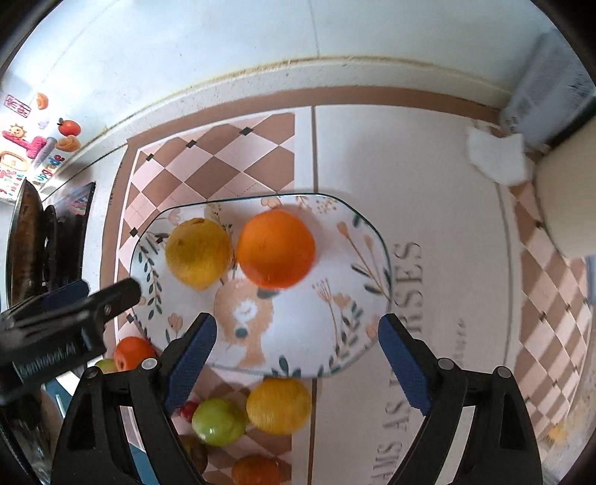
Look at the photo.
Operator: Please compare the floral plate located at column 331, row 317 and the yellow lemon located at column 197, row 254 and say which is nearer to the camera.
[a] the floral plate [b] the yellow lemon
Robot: [b]
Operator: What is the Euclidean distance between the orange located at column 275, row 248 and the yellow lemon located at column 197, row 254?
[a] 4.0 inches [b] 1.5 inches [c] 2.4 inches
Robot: [c]
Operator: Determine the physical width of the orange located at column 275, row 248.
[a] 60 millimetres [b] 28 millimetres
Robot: [a]
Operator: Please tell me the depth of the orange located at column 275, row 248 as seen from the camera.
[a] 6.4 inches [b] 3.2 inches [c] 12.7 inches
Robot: [a]
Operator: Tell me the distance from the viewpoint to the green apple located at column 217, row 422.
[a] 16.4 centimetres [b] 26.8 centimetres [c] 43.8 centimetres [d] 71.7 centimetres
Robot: [a]
